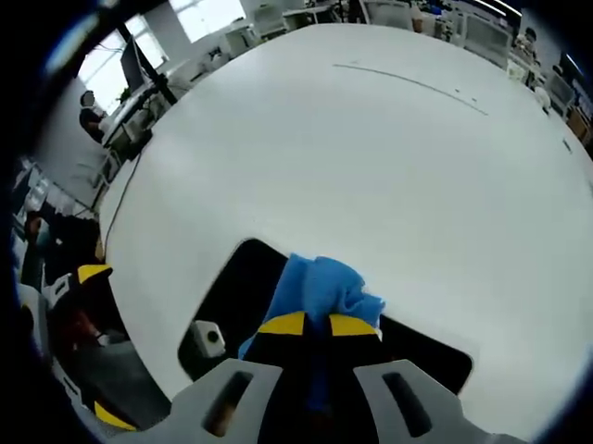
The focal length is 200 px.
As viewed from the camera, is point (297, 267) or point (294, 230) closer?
point (297, 267)

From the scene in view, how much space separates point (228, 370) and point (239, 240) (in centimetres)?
13.4

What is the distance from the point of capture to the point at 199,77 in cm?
276.1

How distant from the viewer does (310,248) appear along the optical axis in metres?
0.16

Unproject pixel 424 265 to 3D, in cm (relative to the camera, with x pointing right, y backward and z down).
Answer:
(9.4, -13.2, 3.3)

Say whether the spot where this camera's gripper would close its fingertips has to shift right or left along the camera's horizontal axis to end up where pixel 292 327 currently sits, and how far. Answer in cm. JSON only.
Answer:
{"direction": "left", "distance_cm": 1.8}

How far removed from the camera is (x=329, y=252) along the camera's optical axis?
0.502ft

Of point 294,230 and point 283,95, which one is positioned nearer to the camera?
point 294,230

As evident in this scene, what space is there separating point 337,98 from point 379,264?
22.9 cm

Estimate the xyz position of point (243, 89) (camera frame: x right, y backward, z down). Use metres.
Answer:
(-0.128, -0.314, -0.277)

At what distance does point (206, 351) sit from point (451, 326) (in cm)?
21.0

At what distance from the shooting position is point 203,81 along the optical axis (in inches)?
17.39

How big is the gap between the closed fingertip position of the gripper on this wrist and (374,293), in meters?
0.04

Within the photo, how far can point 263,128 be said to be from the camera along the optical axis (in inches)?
9.24

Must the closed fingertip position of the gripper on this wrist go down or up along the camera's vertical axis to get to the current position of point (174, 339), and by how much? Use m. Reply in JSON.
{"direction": "down", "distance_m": 0.069}

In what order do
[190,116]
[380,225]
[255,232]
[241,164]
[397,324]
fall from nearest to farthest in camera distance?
[397,324]
[380,225]
[255,232]
[241,164]
[190,116]

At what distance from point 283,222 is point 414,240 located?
0.11 metres

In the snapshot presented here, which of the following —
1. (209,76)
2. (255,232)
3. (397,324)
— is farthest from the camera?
(209,76)

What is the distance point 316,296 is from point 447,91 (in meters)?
0.38

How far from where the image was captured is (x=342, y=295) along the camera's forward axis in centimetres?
10.8

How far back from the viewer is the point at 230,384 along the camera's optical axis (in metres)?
0.04

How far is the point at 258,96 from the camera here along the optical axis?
0.28 m

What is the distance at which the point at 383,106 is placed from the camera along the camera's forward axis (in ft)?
0.69

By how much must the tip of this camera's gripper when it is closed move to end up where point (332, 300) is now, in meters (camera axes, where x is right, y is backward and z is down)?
(0.004, 0.022, -0.012)

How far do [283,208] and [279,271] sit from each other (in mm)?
59

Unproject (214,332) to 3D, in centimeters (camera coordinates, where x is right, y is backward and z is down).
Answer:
(-8.0, -13.9, 9.5)

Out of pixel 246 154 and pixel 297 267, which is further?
pixel 246 154
